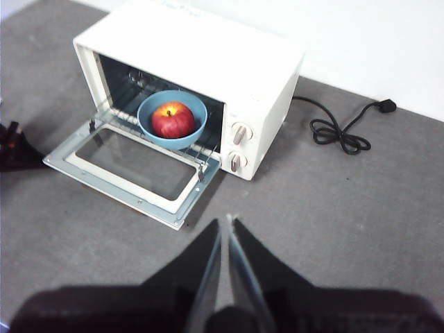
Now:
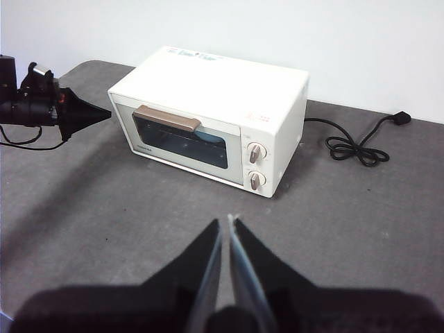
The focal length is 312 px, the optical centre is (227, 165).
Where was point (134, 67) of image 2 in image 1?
[107, 12]
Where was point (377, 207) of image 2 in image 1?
[354, 198]
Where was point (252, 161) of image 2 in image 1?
[235, 142]
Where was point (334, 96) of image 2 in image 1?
[322, 73]
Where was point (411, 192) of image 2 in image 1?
[389, 185]
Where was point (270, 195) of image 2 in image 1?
[249, 178]
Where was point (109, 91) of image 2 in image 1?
[76, 41]
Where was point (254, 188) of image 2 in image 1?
[233, 170]
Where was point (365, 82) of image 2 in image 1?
[357, 63]
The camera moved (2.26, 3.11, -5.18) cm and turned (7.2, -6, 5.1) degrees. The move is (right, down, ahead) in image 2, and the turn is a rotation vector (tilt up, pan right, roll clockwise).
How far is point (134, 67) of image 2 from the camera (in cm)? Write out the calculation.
In image 1: (107, 12)
Lens distortion: small
With the camera's turn undone = (107, 12) rotated by (-7.2, 6, -5.1) degrees = (138, 71)
Shift in x = 138 - 134 = 4 px, too small to triangulate
Depth by eye ~ 109.8 cm
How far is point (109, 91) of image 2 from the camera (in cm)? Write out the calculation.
In image 1: (76, 41)
Lens distortion: small
With the camera's turn undone = (76, 41) rotated by (-7.2, 6, -5.1) degrees = (111, 100)
Shift in y = 100 - 91 = 9 px, too small to triangulate
Depth by eye ~ 62.6 cm
